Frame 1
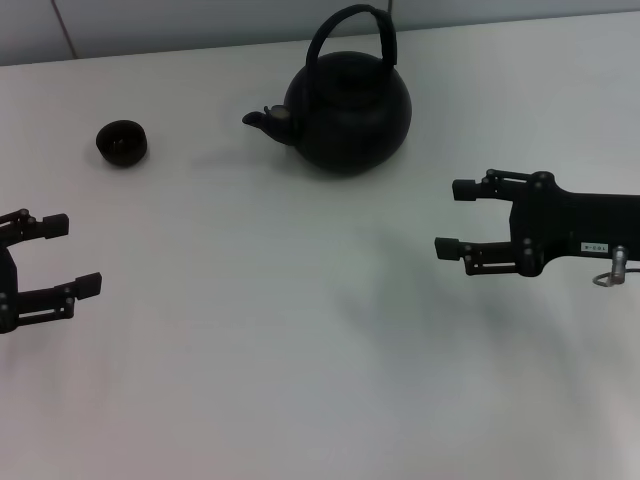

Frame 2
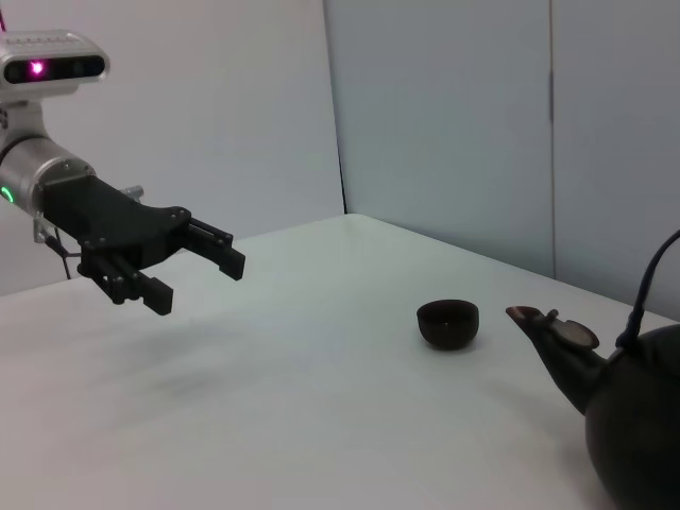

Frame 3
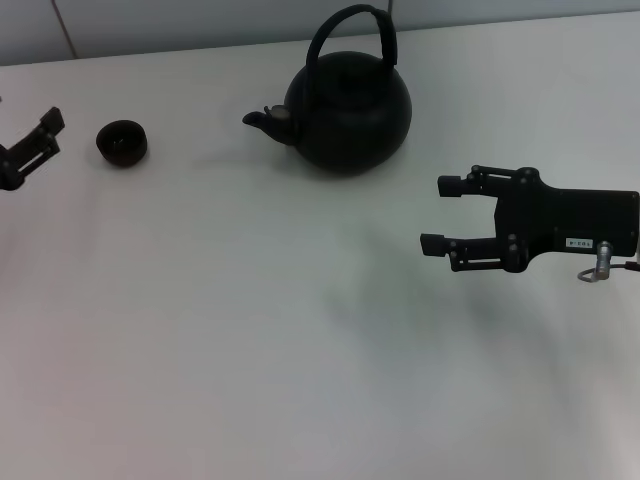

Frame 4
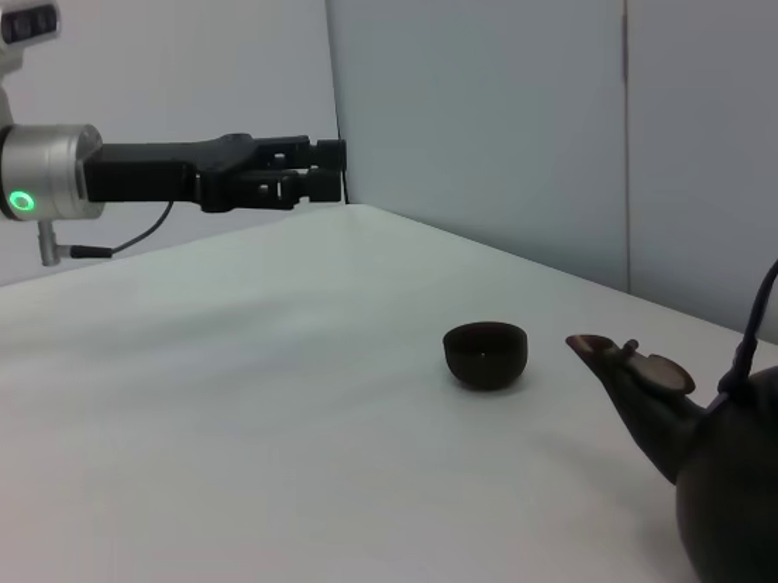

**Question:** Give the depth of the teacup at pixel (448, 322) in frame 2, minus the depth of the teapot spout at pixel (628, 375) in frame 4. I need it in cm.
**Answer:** 19.0

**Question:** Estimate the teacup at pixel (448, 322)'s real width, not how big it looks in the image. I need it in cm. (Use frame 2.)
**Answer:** 4.8

